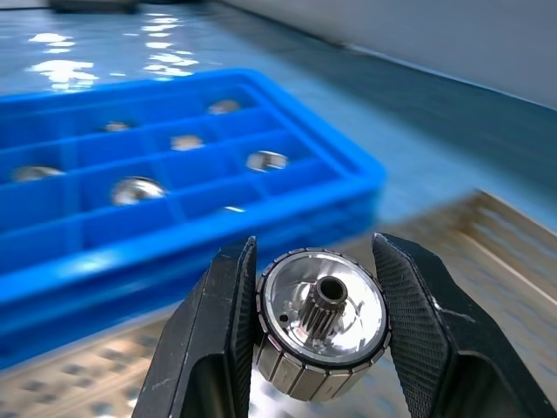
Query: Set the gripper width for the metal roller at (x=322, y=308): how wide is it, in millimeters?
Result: Roughly 31 millimeters.
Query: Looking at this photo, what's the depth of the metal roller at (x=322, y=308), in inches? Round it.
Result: Roughly 3 inches.
